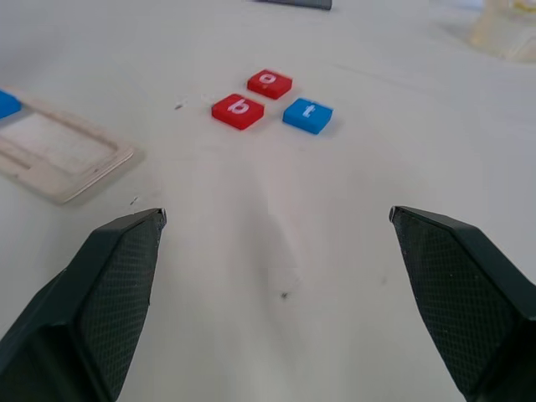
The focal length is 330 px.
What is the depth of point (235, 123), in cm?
25.8
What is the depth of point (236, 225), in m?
0.190
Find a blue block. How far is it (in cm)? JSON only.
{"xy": [306, 115], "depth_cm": 26.9}
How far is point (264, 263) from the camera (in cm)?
17.3
